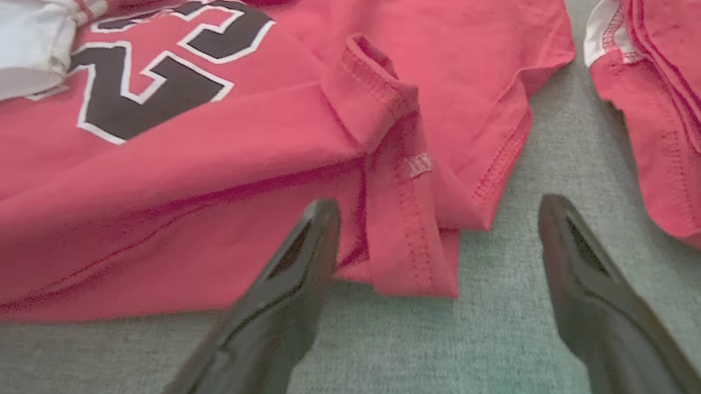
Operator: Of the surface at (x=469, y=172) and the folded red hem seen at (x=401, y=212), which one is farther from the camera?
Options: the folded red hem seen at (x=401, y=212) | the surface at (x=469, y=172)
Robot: the surface at (x=469, y=172)
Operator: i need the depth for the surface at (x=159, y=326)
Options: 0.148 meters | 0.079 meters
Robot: 0.148 meters
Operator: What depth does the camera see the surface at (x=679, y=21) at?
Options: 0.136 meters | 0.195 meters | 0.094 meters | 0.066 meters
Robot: 0.195 meters
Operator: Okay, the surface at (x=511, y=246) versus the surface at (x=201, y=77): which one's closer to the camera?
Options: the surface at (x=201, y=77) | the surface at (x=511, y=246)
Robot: the surface at (x=511, y=246)
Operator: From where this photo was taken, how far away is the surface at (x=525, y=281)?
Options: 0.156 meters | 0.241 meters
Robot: 0.156 meters
